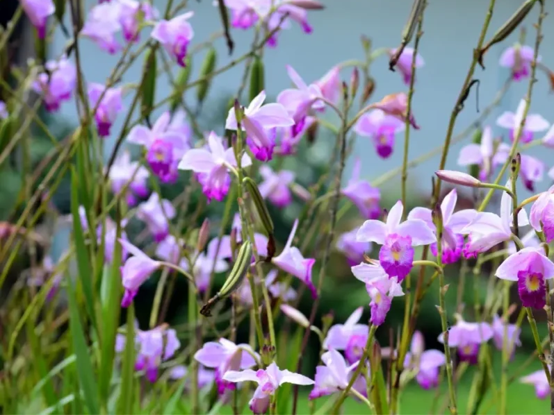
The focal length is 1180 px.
depth of the green seed pod seen at x=259, y=204
Round it. Reply in plain English.
About 0.80 metres from the camera.
Would the green leaf seen at x=110, y=318 be more than 2 metres from the camera in this shot? Write 1 for yes and 0 for no.
0
Give me the range from the camera to the leaf seen at x=81, y=248. Round it. Reply in plain English.
About 0.96 metres from the camera.
